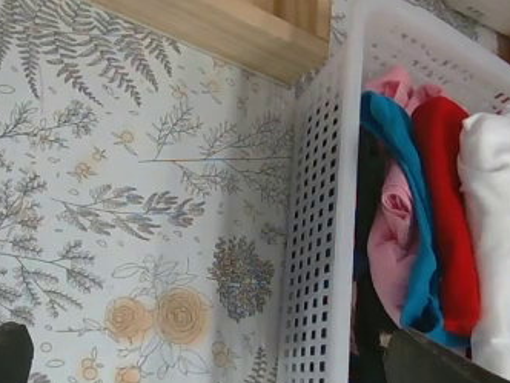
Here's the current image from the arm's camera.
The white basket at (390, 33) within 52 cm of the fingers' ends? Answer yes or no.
Yes.
